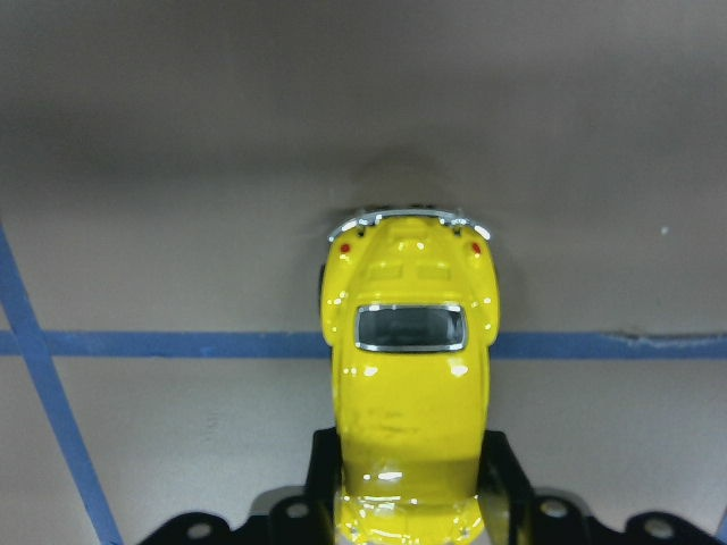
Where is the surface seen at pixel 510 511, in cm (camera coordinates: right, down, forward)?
(3.1, 5.1, 11.3)

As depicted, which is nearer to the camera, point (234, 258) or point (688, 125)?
point (688, 125)

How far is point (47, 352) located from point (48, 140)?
7.3 cm

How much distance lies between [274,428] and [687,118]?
155 millimetres

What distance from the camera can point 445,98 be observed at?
0.13 m

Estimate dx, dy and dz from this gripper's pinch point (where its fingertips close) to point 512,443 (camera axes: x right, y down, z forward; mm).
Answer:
(38, 0, 20)

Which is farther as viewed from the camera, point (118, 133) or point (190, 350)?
point (190, 350)

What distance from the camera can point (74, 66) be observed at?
132 mm

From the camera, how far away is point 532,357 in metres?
0.16

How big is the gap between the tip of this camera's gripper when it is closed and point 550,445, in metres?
0.05

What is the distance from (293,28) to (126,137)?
0.05 m

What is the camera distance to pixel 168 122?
13.7 centimetres

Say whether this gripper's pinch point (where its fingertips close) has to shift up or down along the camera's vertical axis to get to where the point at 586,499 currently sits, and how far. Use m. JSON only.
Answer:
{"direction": "down", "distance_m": 0.024}

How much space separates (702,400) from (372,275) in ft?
0.39

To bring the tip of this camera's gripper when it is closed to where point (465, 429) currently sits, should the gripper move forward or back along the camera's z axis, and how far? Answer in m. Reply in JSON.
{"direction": "back", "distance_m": 0.029}

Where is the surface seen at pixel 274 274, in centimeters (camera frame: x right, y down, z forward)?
(-2.7, 0.0, 15.6)

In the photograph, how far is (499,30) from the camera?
123 mm

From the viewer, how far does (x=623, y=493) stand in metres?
0.19

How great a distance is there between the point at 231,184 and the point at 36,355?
95 mm

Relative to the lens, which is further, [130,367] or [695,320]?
[130,367]

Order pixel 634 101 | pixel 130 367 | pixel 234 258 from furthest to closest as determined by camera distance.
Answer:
1. pixel 130 367
2. pixel 234 258
3. pixel 634 101

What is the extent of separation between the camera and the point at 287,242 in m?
0.15

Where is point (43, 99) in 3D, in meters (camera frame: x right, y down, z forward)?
(-0.084, -0.046, 0.136)

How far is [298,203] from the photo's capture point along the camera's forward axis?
0.14 m

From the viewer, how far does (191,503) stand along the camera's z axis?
0.20 m

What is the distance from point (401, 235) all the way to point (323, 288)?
25 millimetres

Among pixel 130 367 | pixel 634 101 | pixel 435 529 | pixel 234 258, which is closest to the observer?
pixel 435 529
